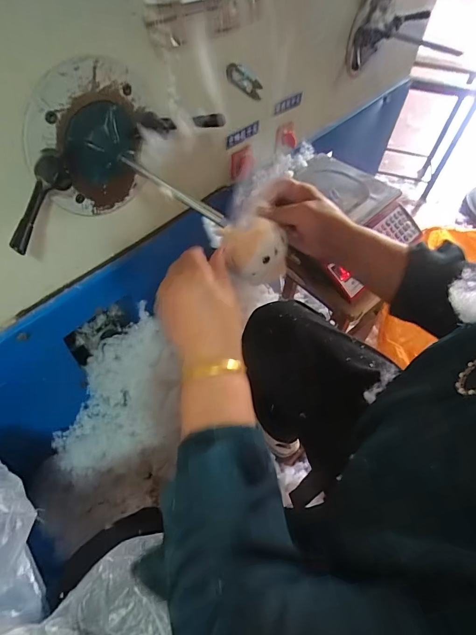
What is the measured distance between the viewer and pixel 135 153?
0.50 meters

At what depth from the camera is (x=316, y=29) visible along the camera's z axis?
71.6cm

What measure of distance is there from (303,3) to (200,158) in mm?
338

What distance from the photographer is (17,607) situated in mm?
394

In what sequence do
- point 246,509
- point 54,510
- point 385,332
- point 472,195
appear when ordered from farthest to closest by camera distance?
point 472,195 > point 385,332 > point 54,510 > point 246,509

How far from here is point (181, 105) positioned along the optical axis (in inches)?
21.21

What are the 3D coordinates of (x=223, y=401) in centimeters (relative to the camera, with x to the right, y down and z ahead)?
(-1.2, 7.1, 30.3)

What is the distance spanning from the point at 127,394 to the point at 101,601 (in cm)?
40.9

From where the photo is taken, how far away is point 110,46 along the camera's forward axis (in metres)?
0.37

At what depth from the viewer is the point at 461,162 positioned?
158.1cm

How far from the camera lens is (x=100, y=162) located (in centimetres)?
47.4

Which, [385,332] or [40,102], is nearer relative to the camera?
[40,102]

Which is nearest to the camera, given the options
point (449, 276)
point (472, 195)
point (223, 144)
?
point (449, 276)

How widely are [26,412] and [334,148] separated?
3.274ft

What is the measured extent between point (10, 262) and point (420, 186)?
1.87 metres

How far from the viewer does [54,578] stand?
652 mm

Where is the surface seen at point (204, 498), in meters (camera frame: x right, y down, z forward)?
(-0.023, 0.124, 0.246)

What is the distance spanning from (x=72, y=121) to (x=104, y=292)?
27.8 centimetres

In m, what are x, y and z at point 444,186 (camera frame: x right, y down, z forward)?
(0.945, -0.599, 1.641)

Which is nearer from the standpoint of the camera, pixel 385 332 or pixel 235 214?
pixel 235 214

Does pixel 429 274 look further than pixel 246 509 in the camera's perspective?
Yes

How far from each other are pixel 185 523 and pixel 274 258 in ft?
0.88

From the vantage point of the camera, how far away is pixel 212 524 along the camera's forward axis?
0.24m
